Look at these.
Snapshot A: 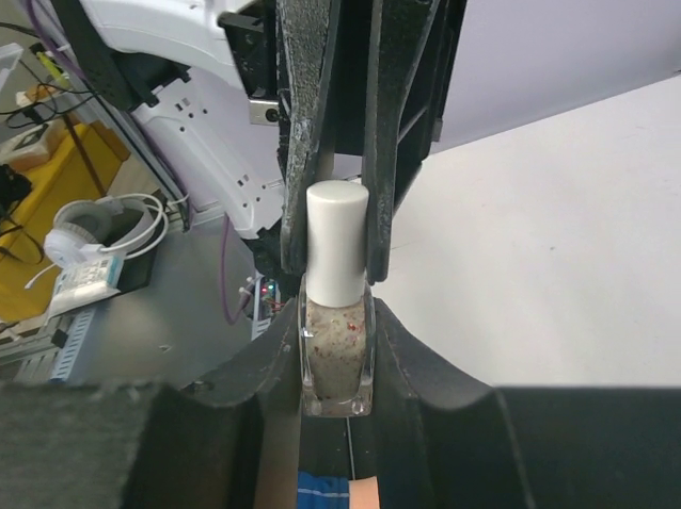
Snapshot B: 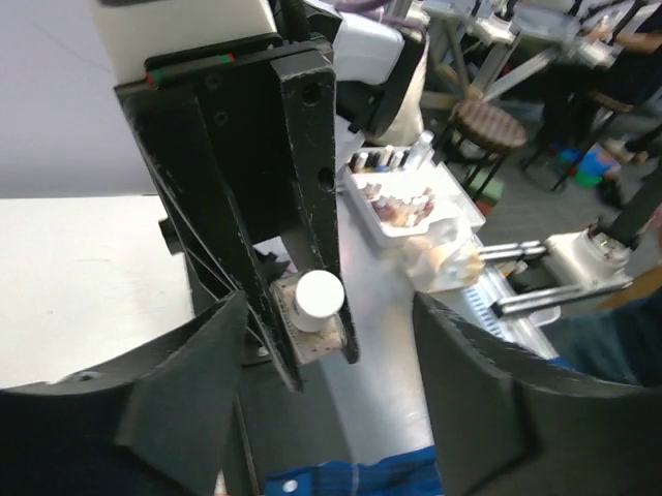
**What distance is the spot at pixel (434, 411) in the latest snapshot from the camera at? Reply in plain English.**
The spot at pixel (434, 411) in the latest snapshot lies at roughly 0.116 meters from the camera.

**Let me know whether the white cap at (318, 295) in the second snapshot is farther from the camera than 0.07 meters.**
yes

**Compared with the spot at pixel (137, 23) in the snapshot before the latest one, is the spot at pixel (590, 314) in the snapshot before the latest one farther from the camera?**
yes

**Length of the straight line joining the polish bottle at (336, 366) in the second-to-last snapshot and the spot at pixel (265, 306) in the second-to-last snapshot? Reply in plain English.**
The polish bottle at (336, 366) in the second-to-last snapshot and the spot at pixel (265, 306) in the second-to-last snapshot sit about 0.551 meters from each other.

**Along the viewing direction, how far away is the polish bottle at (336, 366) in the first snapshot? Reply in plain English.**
The polish bottle at (336, 366) in the first snapshot lies at roughly 0.110 meters from the camera.

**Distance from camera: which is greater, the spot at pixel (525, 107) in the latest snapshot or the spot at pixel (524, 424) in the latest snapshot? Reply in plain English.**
When the spot at pixel (525, 107) in the latest snapshot and the spot at pixel (524, 424) in the latest snapshot are compared by camera distance, the farther is the spot at pixel (525, 107) in the latest snapshot.

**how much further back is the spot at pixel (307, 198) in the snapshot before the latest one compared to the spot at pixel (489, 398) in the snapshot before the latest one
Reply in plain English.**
The spot at pixel (307, 198) in the snapshot before the latest one sits deeper in the scene than the spot at pixel (489, 398) in the snapshot before the latest one, by 0.069 meters.

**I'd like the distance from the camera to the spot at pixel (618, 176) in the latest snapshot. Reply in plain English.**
The estimated depth of the spot at pixel (618, 176) in the latest snapshot from the camera is 2.955 meters.

